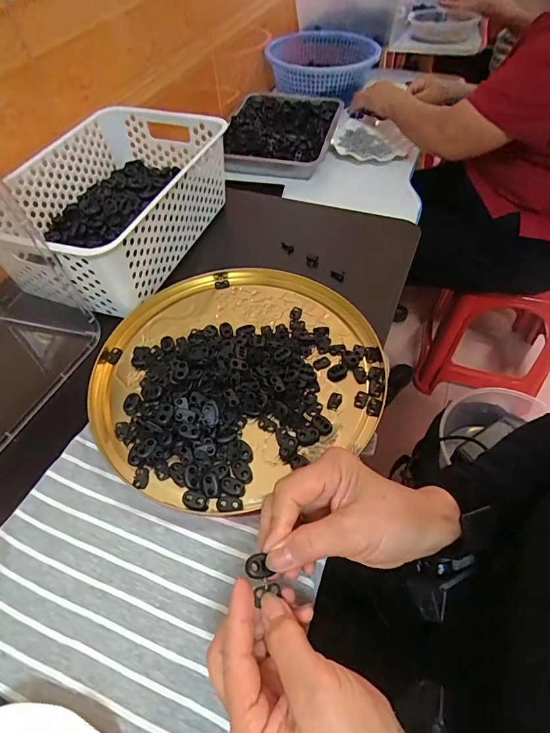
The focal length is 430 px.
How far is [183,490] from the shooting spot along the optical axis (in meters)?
0.37

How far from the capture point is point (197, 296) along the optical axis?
521mm

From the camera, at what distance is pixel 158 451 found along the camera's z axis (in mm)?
388

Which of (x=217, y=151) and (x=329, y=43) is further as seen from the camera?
(x=329, y=43)

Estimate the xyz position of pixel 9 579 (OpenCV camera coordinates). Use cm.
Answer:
(-21.0, 16.9, 33.8)

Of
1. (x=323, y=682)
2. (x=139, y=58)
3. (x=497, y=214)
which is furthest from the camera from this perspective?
(x=497, y=214)

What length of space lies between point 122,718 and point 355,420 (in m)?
0.28

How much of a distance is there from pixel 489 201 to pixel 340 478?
765mm

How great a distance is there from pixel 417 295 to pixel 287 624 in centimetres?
133.3

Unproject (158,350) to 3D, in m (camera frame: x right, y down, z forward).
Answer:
(-0.127, -0.018, 0.467)

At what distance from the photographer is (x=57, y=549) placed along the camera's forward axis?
1.152 ft

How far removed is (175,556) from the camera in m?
0.34

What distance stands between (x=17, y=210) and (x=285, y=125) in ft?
2.56

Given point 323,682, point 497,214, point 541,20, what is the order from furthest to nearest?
point 497,214, point 541,20, point 323,682

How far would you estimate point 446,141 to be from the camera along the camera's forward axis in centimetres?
77.9

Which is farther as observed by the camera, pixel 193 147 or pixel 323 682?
pixel 193 147

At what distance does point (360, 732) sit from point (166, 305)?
1.402 ft

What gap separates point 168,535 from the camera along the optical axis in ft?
1.16

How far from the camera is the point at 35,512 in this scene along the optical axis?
1.219 feet

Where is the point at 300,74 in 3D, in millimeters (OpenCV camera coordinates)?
(61, -692, 1010)

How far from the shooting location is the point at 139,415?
0.41 m

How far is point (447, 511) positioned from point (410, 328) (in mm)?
1324

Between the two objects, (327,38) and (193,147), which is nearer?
(193,147)
